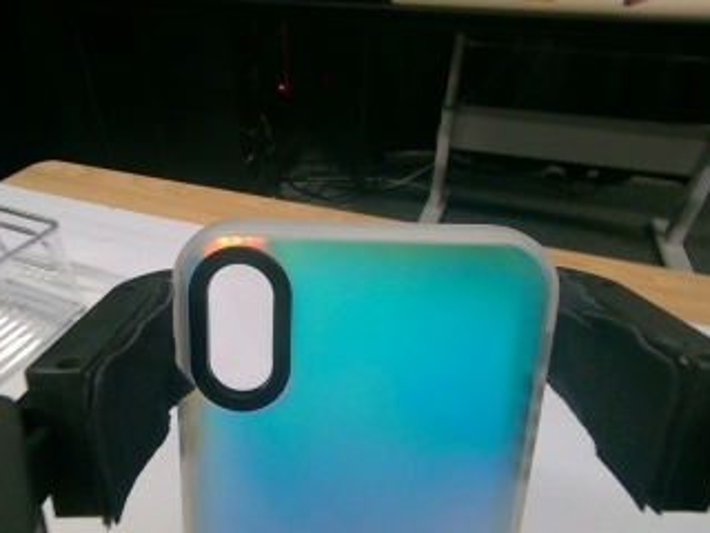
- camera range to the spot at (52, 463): 5.8 centimeters
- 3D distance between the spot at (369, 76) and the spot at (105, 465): 176.2 centimeters
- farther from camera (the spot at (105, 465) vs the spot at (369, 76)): the spot at (369, 76)
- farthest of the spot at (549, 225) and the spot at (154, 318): the spot at (549, 225)
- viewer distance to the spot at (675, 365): 6.7 centimeters
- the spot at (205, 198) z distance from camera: 50.9 centimeters
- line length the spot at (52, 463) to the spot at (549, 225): 179.7 centimeters
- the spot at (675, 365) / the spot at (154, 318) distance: 7.5 centimeters
